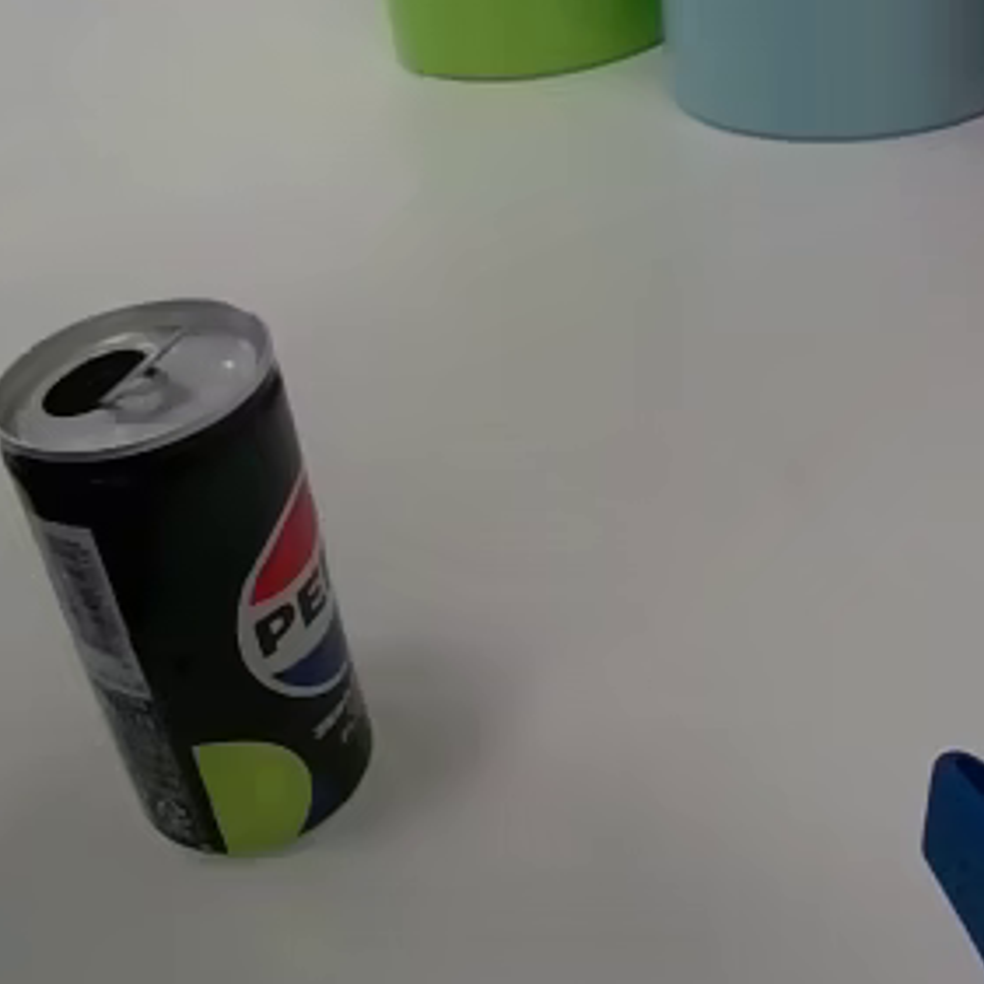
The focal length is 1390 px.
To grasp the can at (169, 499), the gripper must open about 5 cm.
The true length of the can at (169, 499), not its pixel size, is 11 cm.
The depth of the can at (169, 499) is 23 cm.
